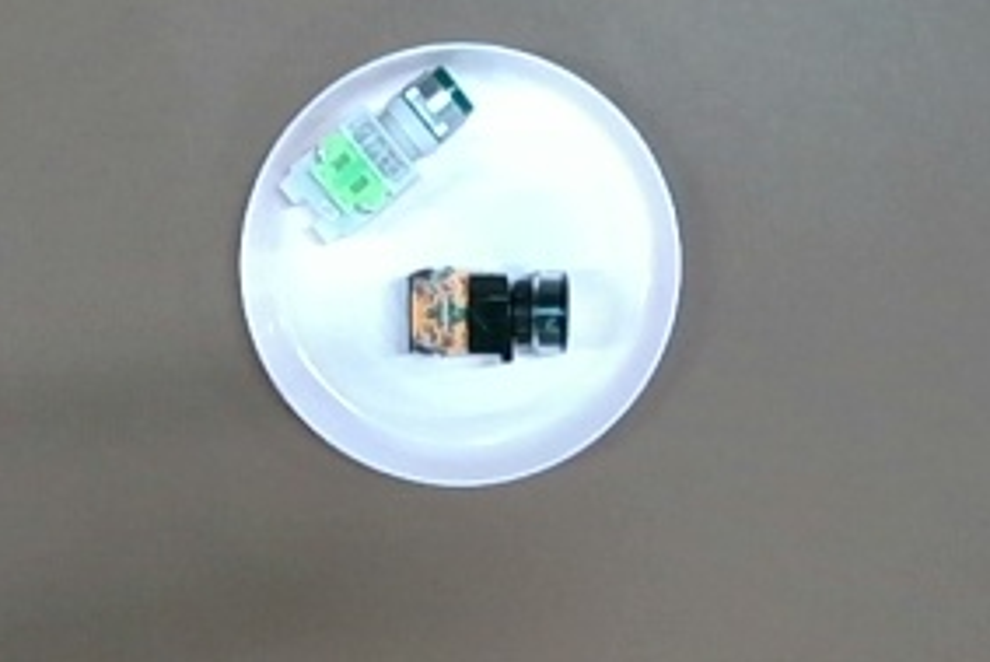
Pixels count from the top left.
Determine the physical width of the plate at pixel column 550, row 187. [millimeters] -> I'd put it at 184 mm.
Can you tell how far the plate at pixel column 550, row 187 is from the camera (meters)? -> The camera is 0.570 m from the plate at pixel column 550, row 187.
